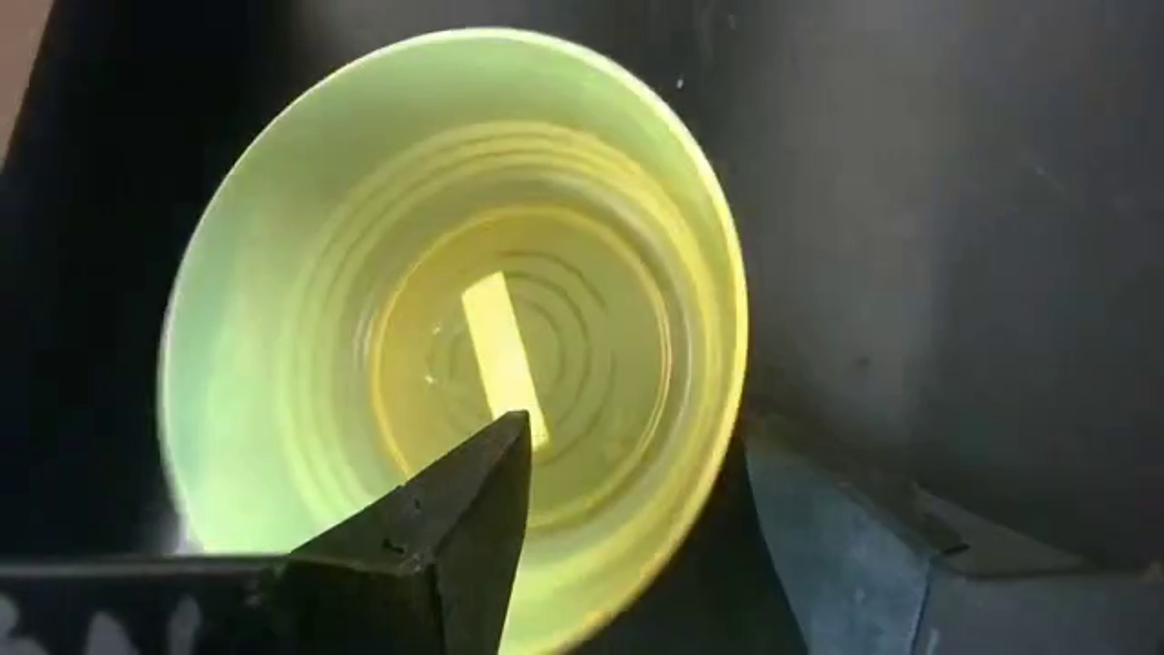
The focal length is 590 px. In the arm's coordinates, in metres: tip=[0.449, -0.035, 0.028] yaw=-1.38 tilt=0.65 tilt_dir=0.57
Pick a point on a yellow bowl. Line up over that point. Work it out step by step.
Yellow bowl: at (455, 328)
Where the gripper would land: (661, 443)
Gap right in the picture ≈ -0.054 m
Gap up in the picture ≈ 0.031 m
Picture right, in the arm's axes = (cos(yaw), sin(yaw)) = (cos(-1.38), sin(-1.38)) = (0.190, -0.982)
Picture up, in the arm's axes = (-sin(yaw), cos(yaw)) = (0.982, 0.190)
Move = gap right × picture right + gap up × picture up = -0.054 × (0.190, -0.982) + 0.031 × (0.982, 0.190) = (0.020, 0.059) m
New position = tip + move = (0.449, -0.035) + (0.020, 0.059) = (0.469, 0.024) m
Length of the move = √(0.020² + 0.059²) = 0.062 m
Lined up to begin with (within 0.02 m)? 0.062 ≥ 0.02, so no
